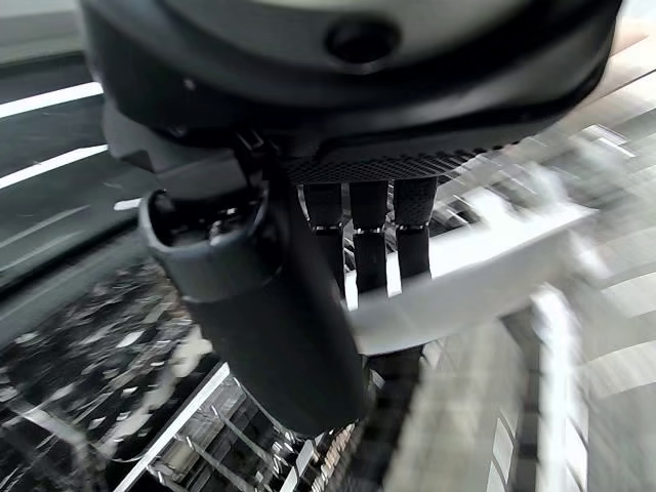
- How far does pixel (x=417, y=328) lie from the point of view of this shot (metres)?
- 0.11 metres
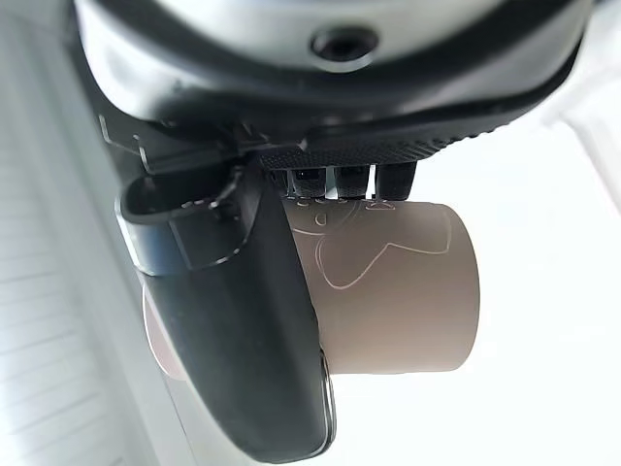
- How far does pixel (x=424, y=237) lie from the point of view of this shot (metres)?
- 0.10 metres
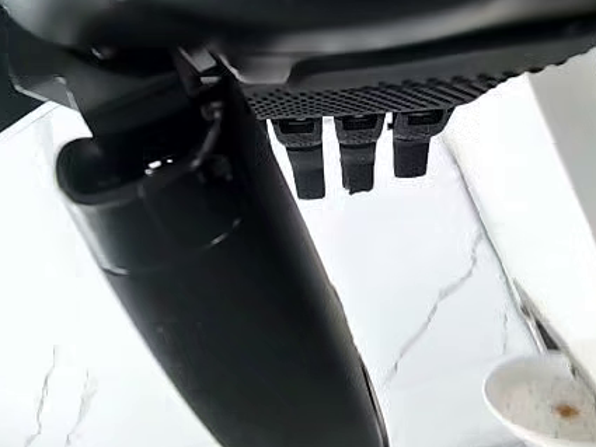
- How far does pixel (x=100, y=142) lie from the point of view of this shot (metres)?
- 0.06 metres
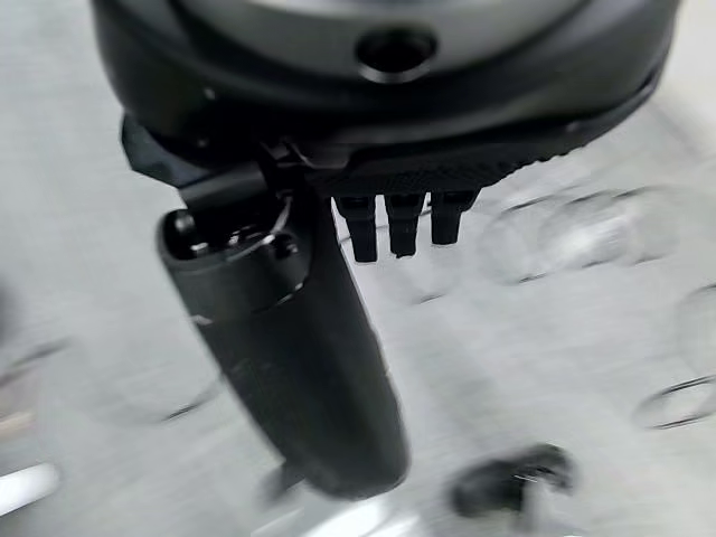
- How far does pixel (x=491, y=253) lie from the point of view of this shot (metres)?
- 0.66 metres
